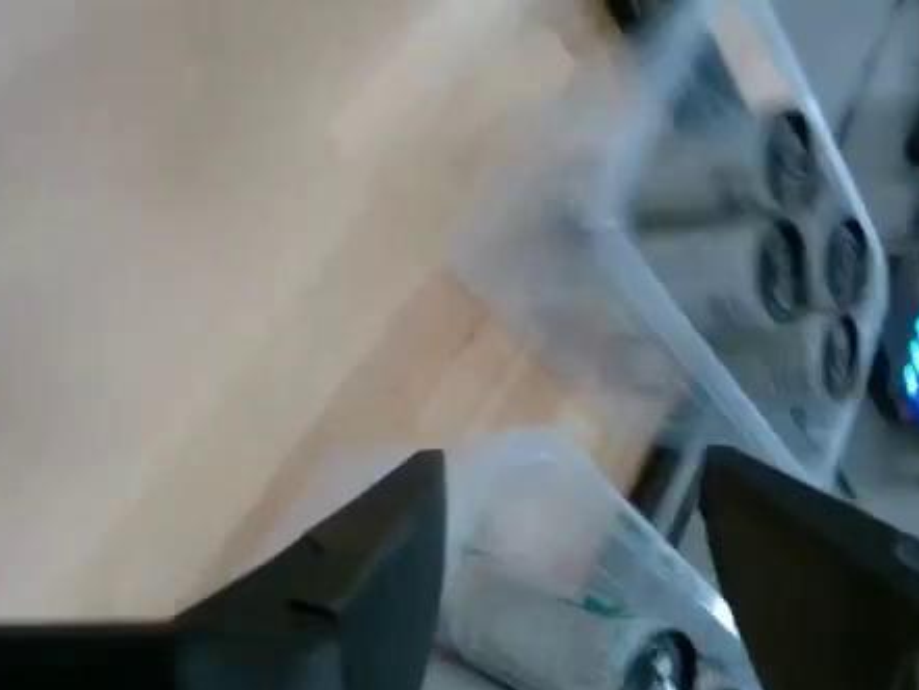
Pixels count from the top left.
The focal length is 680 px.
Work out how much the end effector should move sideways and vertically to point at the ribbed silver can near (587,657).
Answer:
right by 1.0 in and down by 6.4 in
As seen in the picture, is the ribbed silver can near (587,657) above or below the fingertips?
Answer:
below
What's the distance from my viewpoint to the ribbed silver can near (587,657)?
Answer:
11.4 in
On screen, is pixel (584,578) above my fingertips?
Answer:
no
